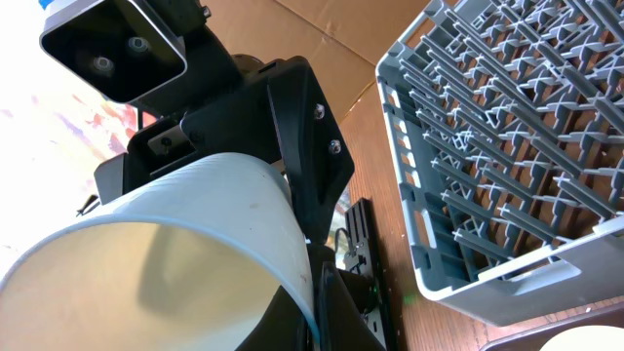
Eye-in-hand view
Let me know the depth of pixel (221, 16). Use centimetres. approximately 79.5 centimetres
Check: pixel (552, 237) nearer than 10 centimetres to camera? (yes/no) no
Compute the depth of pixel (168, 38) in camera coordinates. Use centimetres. approximately 13.4 centimetres
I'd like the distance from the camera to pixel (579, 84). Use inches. approximately 13.8 inches
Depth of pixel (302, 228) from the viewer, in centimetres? approximately 11.8 centimetres
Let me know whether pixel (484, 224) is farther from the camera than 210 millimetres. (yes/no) yes
